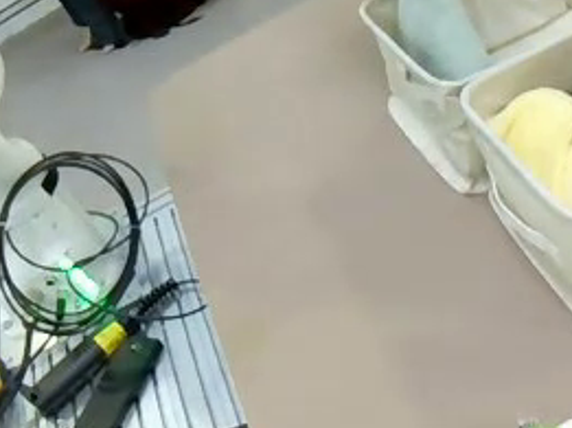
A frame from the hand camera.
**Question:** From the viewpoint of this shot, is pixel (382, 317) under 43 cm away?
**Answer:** No.

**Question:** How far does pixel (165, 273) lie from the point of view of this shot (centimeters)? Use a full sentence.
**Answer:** In camera coordinates, pixel (165, 273) has a depth of 111.8 cm.

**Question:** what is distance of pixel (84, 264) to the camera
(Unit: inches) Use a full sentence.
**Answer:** The estimated depth of pixel (84, 264) from the camera is 43.4 in.

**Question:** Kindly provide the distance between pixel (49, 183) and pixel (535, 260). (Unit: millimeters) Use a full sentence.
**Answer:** Measured in 3D, the distance from pixel (49, 183) to pixel (535, 260) is 667 mm.

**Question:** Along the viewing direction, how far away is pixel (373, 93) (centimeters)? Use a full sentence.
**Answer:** Looking through the camera, pixel (373, 93) is about 96.7 cm away.

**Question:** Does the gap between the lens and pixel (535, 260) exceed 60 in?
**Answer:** No.

